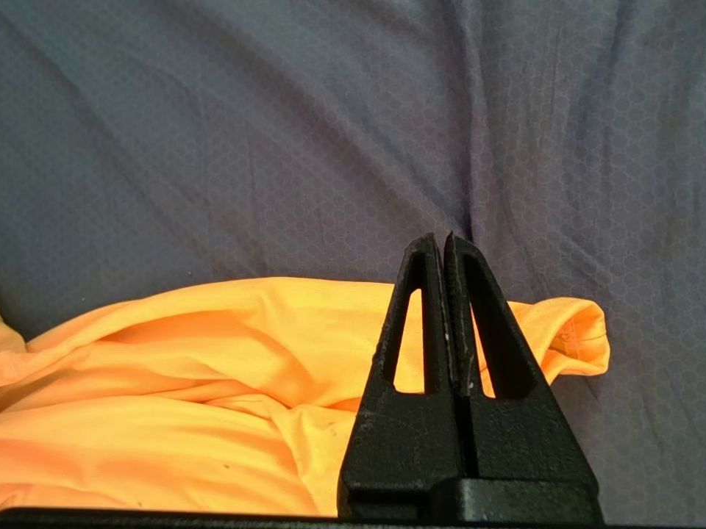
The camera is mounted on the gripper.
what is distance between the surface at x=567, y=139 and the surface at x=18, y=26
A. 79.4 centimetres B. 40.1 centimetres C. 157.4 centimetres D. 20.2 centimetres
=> B. 40.1 centimetres
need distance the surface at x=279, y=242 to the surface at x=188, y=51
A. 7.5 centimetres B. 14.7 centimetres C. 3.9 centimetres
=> B. 14.7 centimetres
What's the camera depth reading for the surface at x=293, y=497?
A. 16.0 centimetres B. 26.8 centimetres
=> B. 26.8 centimetres
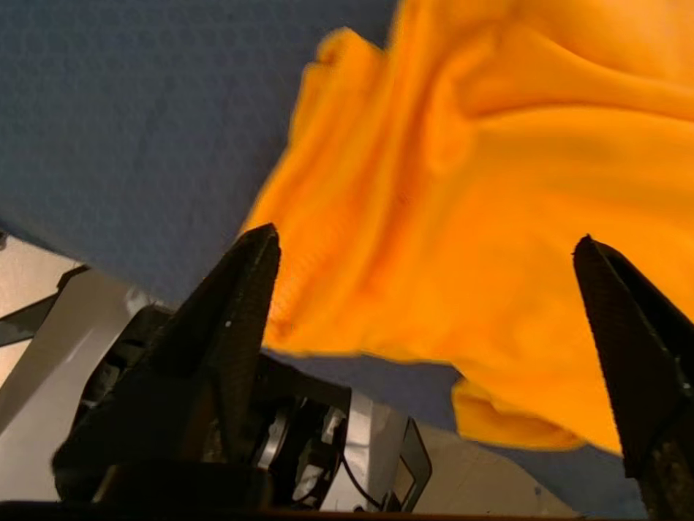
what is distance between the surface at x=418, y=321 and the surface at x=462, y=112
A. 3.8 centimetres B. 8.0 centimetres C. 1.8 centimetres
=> B. 8.0 centimetres
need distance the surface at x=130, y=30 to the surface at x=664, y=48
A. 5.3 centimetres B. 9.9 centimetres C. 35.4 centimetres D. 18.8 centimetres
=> D. 18.8 centimetres
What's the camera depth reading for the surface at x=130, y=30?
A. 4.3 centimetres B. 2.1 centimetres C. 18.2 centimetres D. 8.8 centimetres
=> C. 18.2 centimetres
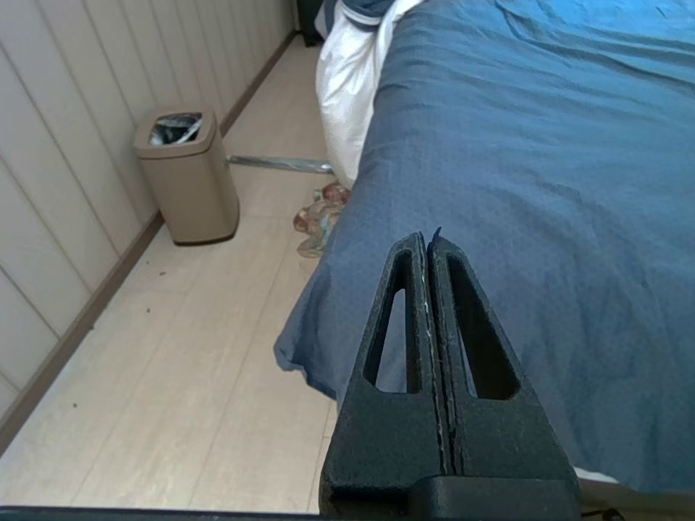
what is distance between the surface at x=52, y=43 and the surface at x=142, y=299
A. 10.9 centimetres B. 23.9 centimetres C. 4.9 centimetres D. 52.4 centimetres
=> D. 52.4 centimetres
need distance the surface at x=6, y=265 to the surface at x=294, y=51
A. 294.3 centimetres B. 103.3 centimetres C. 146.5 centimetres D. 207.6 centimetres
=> C. 146.5 centimetres
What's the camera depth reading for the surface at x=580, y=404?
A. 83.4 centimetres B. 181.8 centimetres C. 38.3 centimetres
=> C. 38.3 centimetres
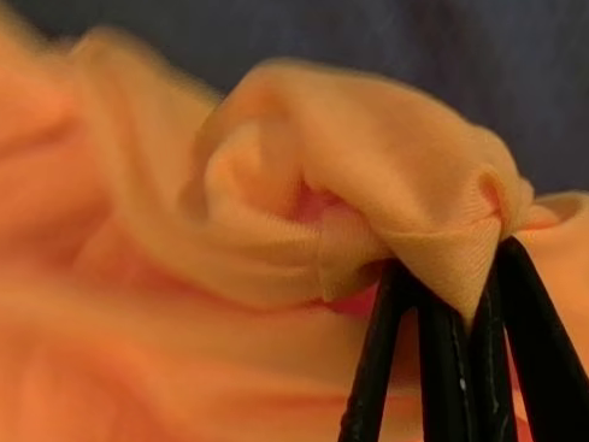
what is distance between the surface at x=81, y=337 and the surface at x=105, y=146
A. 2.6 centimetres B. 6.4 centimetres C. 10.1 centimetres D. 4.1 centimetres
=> D. 4.1 centimetres
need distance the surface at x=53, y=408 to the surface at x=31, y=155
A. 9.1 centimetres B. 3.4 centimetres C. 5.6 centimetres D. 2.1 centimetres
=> C. 5.6 centimetres
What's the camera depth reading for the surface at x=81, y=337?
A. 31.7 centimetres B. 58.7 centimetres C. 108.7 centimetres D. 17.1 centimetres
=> D. 17.1 centimetres
